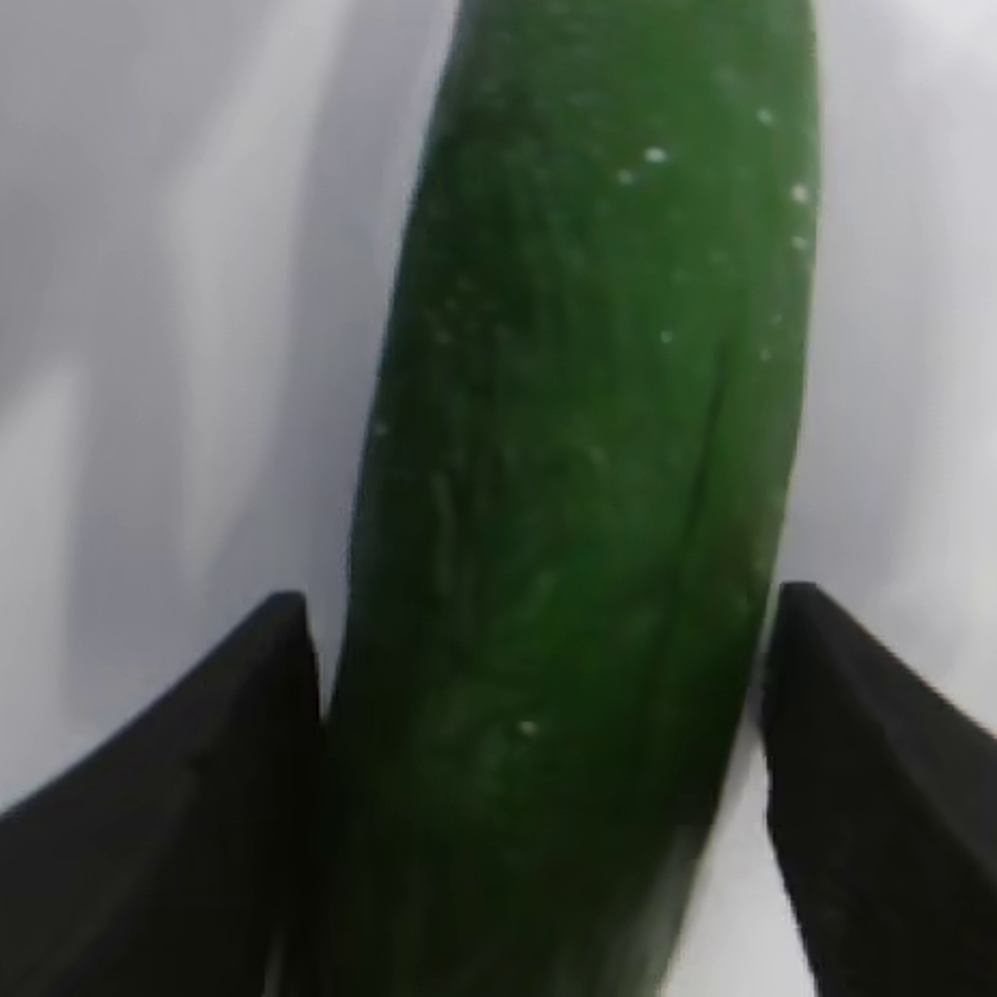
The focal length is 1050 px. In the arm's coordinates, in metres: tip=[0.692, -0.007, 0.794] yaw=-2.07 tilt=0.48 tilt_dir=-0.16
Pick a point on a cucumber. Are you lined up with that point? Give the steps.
Cucumber: pixel (586, 425)
Spot straight below the gripper: (534, 663)
Error right in the image: about 0.009 m
Error up in the image: about 0.025 m
Image right, in the arm's axes = (cos(yaw), sin(yaw)) = (cos(-2.07), sin(-2.07)) = (-0.479, -0.878)
Image up, in the arm's axes = (-sin(yaw), cos(yaw)) = (0.878, -0.479)
Move = error right * image right + error up * image up = 0.009 * (-0.479, -0.878) + 0.025 * (0.878, -0.479) = (0.018, -0.020) m
New position = tip + move = (0.692, -0.007) + (0.018, -0.020) = (0.710, -0.027) m
Length of the move = sqrt(0.018^2 + (-0.020)^2) = 0.027 m
Lined up (within 0.02 m)? 0.027 >= 0.02, so no
